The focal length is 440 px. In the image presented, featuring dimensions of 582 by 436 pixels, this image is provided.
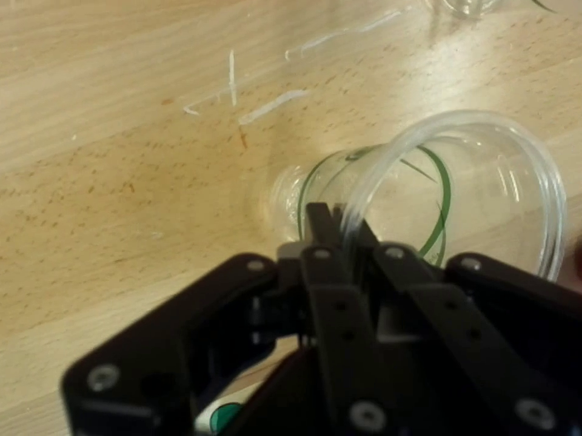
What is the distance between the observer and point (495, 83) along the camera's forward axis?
0.888 ft

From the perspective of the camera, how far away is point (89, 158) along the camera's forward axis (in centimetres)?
23.3

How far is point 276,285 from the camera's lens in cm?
12.0

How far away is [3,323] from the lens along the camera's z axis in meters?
0.239

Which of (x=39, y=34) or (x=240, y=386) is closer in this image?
(x=39, y=34)

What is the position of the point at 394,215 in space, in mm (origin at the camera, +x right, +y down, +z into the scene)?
(60, -1, 265)

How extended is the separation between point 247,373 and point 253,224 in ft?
0.292

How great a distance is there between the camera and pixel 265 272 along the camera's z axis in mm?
116

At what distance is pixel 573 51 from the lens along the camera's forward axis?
0.277 meters

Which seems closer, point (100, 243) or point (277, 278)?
point (277, 278)

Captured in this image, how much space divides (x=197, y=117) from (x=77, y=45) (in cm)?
7.1

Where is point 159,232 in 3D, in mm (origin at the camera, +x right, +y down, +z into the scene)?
(-75, 8, 247)

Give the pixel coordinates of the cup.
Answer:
(553,200)

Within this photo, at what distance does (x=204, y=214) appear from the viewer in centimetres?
25.0

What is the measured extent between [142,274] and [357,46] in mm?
177

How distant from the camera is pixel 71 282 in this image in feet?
0.795

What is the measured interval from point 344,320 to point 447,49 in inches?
8.67
